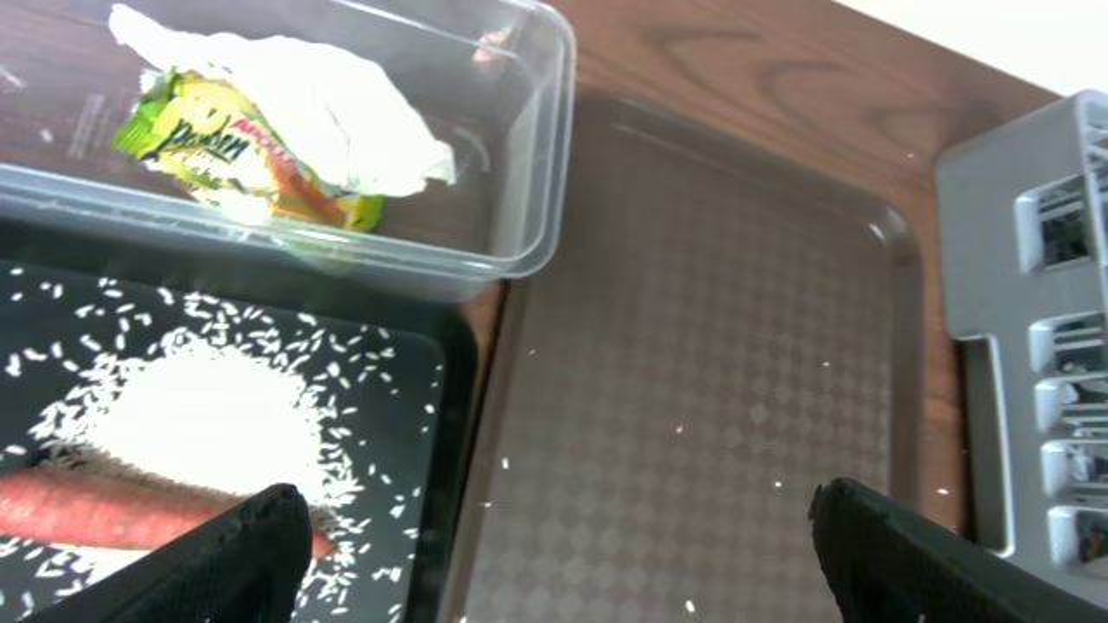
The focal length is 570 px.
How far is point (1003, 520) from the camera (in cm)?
36.6
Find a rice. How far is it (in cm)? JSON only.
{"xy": [191, 409], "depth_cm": 26.1}
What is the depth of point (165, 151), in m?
0.234
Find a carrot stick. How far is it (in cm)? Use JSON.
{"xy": [104, 511], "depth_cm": 22.2}
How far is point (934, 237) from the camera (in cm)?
45.1
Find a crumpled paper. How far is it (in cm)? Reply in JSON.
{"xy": [296, 115], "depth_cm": 25.7}
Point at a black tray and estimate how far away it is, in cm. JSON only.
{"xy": [444, 450], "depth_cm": 29.2}
